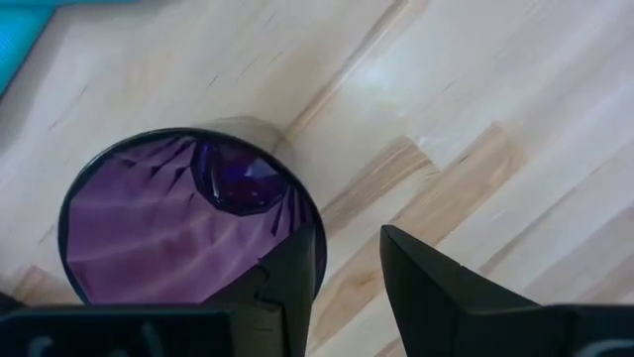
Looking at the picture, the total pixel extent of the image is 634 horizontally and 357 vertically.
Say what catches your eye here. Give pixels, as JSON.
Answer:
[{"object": "tumbler", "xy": [183, 223]}]

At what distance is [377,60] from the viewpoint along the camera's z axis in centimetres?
20.8

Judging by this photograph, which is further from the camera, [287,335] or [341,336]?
[341,336]

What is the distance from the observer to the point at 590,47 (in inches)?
8.80

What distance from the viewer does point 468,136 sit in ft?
0.758

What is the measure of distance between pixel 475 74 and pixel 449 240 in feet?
0.409

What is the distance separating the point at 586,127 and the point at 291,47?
228 millimetres

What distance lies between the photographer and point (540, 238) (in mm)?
264

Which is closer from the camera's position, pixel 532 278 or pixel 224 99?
pixel 224 99

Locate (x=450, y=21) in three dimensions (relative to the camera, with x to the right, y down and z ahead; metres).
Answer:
(0.085, -0.104, 0.207)

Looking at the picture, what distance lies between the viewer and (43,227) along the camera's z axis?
0.211 m

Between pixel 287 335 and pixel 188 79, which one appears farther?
pixel 188 79

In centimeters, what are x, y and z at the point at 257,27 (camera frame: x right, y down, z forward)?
(-3.8, -9.4, 19.4)

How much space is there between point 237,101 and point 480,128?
0.171m

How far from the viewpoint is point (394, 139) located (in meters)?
0.224

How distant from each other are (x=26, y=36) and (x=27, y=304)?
0.179 meters

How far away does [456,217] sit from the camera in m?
0.248

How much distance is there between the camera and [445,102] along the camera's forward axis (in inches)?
8.73
